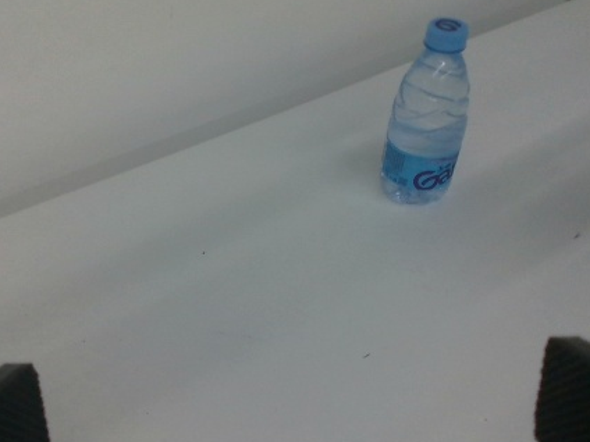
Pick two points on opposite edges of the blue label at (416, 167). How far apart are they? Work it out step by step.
Physical size ≈ 5.8 cm
Edges: (385, 162), (451, 174)
Size in pixels = √((451 - 385)² + (174 - 162)²) = 67 px
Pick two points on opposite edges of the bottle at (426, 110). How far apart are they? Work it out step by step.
Physical size ≈ 6.2 cm
Edges: (393, 103), (467, 119)
Size in pixels = √((467 - 393)² + (119 - 103)²) = 76 px
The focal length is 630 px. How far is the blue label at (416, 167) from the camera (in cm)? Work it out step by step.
Distance = focal length × physical size / size in pixels = 630 × 5.8 / 67 = 54.5 cm
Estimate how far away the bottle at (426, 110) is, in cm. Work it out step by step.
Distance = focal length × physical size / size in pixels = 630 × 6.2 / 76 = 51.4 cm
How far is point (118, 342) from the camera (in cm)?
48.9
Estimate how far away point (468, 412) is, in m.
0.45
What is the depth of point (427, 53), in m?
0.49
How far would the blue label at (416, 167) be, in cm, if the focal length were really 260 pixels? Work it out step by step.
Distance = focal length × physical size / size in pixels = 260 × 5.8 / 67 = 22.5 cm
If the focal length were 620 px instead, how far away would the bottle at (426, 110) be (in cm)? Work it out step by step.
Distance = focal length × physical size / size in pixels = 620 × 6.2 / 76 = 50.6 cm
